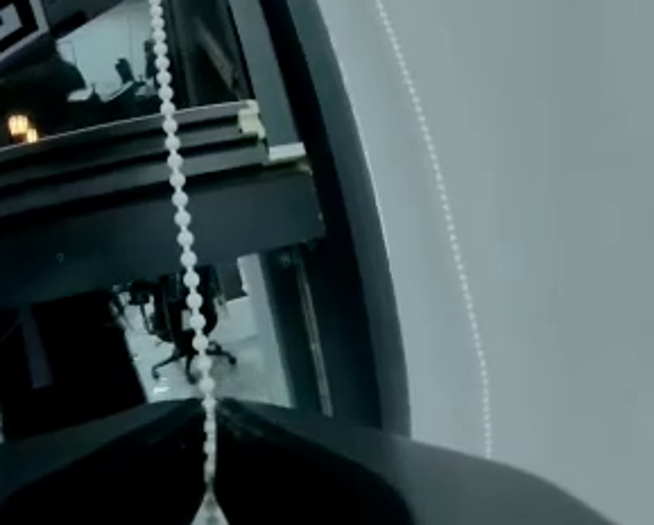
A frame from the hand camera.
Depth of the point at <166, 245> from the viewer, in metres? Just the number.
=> 0.251
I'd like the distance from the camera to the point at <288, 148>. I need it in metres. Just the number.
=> 0.281
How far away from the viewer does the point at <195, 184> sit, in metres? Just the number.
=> 0.258
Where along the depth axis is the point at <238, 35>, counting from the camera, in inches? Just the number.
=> 10.2
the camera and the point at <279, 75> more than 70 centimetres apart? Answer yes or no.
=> No
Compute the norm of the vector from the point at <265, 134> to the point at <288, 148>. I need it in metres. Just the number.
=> 0.023
